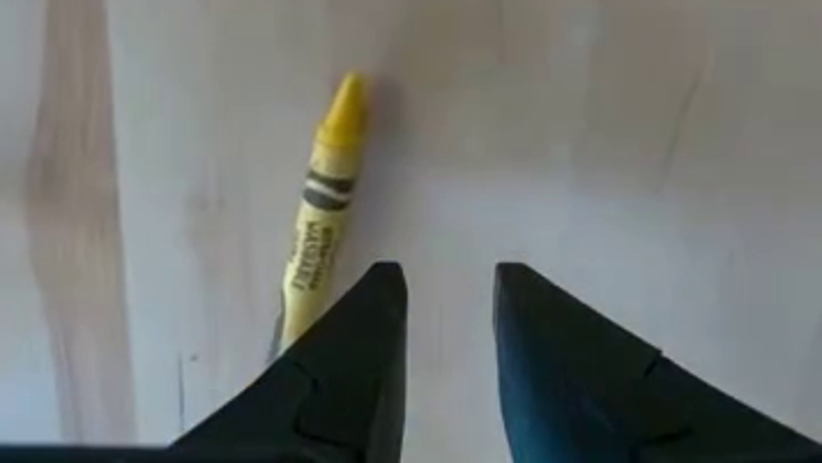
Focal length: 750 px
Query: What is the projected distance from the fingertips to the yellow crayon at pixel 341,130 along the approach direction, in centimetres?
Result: 2.9 cm more.
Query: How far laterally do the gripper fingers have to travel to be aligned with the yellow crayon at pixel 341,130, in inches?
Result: 0.7 in to the left, more or less.
